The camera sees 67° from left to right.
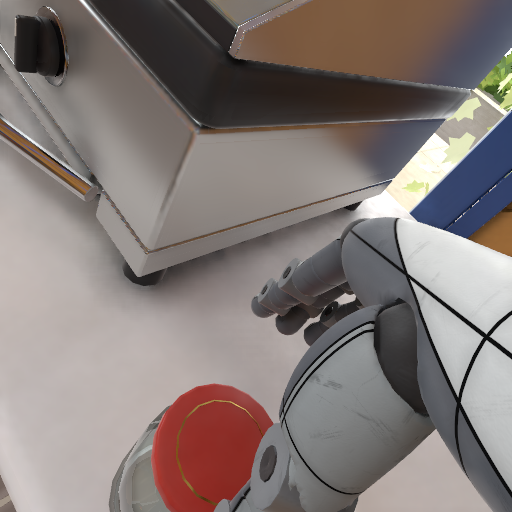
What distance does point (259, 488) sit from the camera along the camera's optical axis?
0.342 feet

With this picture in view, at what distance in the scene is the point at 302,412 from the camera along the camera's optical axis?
0.091 metres

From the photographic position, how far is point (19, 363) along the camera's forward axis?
0.295m

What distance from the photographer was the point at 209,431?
0.688 ft

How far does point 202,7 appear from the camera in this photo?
21.6cm

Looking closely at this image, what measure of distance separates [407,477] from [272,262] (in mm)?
275

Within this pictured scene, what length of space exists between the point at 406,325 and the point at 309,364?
2.5 cm

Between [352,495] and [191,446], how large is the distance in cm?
12.9

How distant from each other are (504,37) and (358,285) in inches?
20.11

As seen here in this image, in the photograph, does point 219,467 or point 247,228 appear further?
point 247,228

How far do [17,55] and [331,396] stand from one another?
37.5 cm

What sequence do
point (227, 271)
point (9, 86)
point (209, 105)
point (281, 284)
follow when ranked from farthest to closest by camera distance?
point (9, 86)
point (227, 271)
point (209, 105)
point (281, 284)

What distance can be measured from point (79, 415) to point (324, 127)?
312 mm

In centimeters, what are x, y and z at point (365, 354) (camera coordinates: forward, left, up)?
(8.2, -2.3, -2.1)

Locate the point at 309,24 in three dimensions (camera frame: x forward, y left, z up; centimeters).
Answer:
(22.8, -3.2, 13.7)

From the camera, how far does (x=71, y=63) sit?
1.050 ft

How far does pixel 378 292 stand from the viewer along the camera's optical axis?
9.8cm

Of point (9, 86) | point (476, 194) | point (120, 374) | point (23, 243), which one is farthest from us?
point (476, 194)

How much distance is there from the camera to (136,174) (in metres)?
0.298

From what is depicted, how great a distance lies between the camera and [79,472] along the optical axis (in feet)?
0.881

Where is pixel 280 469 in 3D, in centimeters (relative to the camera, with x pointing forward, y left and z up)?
(9.9, -0.6, -5.5)

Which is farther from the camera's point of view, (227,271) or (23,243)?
(227,271)

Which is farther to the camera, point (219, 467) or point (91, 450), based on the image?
point (91, 450)
